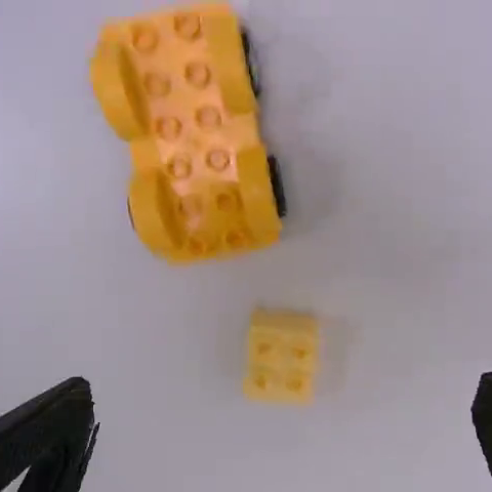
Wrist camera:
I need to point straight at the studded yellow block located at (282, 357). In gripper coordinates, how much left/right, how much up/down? Left 1mm and down 51mm
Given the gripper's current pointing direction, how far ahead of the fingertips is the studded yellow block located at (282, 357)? 74mm
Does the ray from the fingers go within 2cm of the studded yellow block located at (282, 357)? Nope
